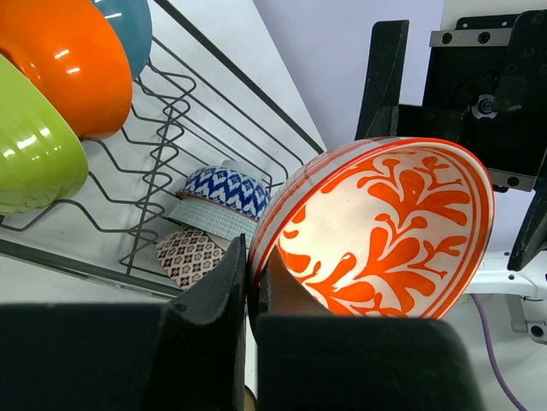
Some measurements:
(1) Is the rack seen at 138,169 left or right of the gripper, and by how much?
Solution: Left by 6 inches
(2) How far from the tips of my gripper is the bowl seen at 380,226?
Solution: Roughly 3 inches
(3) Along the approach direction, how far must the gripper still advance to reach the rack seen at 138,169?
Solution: Roughly 7 inches
